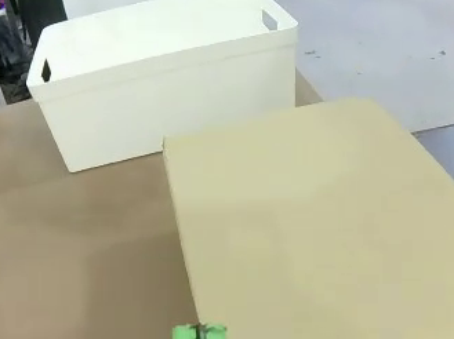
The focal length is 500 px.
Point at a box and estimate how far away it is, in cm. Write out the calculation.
Position in the image: (124, 77)
Edge pixels: (39, 104), (295, 40)
Size in pixels = √((295 − 39)² + (104 − 40)²) = 264 px
Physical size ≈ 33.1 cm
Distance from the camera = focal length × physical size ÷ size in pixels = 500 × 33.1 ÷ 264 = 62.7 cm
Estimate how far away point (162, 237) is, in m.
0.545
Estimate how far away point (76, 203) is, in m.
0.619
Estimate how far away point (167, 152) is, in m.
0.449
